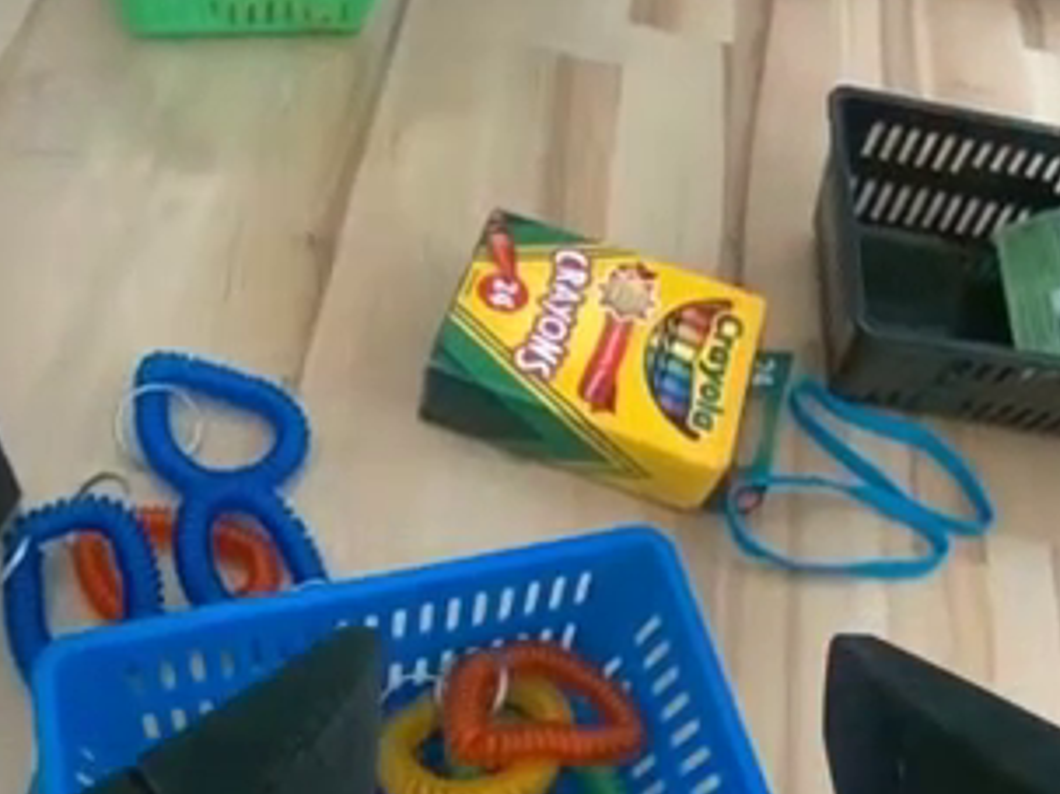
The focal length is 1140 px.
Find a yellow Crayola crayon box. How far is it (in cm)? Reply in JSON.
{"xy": [592, 344], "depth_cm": 35.6}
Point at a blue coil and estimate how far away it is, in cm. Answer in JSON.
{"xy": [89, 512], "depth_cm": 30.7}
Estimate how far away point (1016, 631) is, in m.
0.359
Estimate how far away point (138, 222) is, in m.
0.385
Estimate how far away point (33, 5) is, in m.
0.432
